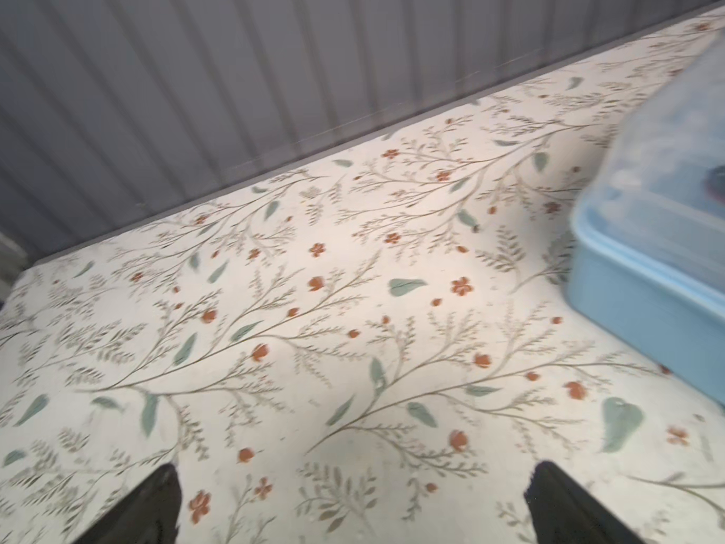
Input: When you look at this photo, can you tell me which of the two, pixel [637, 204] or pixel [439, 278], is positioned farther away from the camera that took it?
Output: pixel [439, 278]
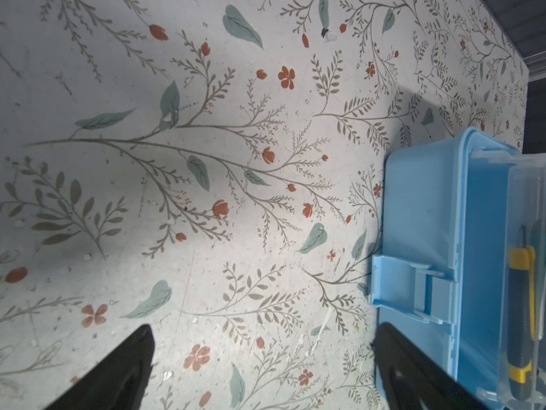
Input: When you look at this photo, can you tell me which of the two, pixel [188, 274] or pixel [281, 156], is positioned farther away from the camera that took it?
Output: pixel [281, 156]
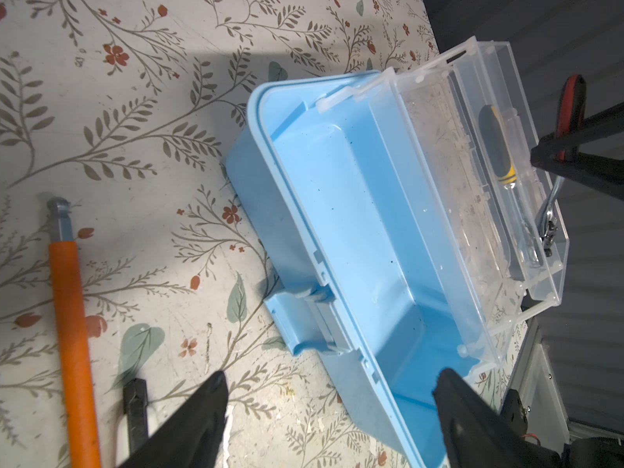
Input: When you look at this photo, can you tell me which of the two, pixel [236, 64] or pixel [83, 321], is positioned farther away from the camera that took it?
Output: pixel [236, 64]
